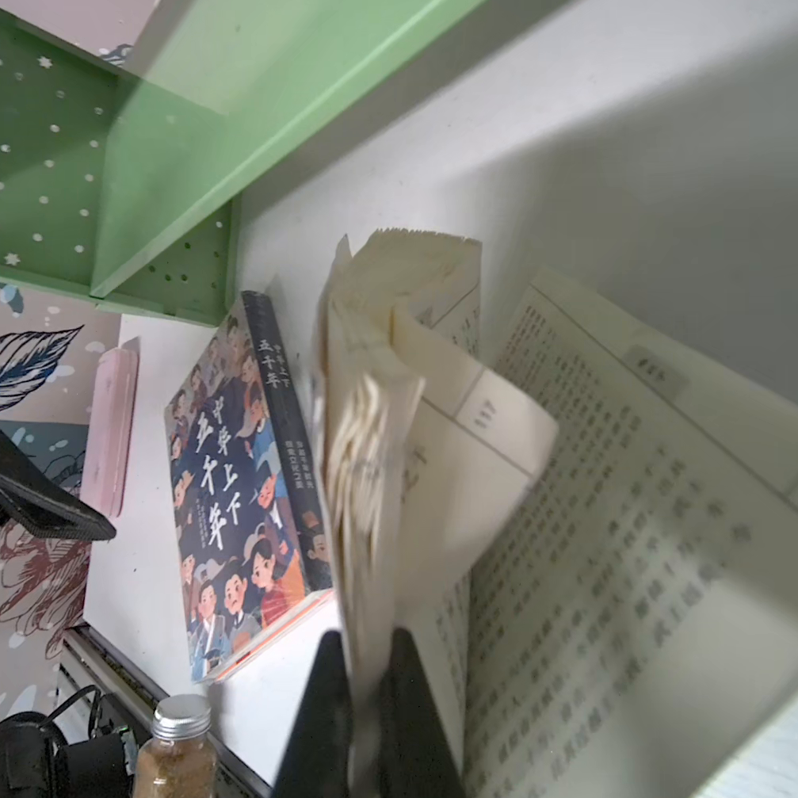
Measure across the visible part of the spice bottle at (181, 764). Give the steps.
True size: about 5.6 cm
Edge pixels: (137, 762), (215, 767)
Size in pixels = sqrt((215 - 137)^2 + (767 - 762)^2) = 78 px
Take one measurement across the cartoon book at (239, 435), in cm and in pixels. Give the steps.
True size: about 23.8 cm
Edge pixels: (226, 318), (263, 646)
Size in pixels = sqrt((263 - 226)^2 + (646 - 318)^2) = 330 px
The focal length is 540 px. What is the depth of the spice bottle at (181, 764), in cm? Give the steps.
Distance from the camera = focal length * true size / size in pixels = 540 * 5.6 / 78 = 38.8 cm
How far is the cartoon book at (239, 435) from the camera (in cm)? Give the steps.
Distance from the camera = focal length * true size / size in pixels = 540 * 23.8 / 330 = 38.9 cm
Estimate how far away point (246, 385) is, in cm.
41.5
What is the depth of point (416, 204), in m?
0.338
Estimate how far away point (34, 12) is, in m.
0.694
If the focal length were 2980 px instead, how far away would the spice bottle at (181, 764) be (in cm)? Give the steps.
Distance from the camera = focal length * true size / size in pixels = 2980 * 5.6 / 78 = 213.9 cm
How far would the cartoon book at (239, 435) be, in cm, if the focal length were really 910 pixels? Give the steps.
Distance from the camera = focal length * true size / size in pixels = 910 * 23.8 / 330 = 65.6 cm
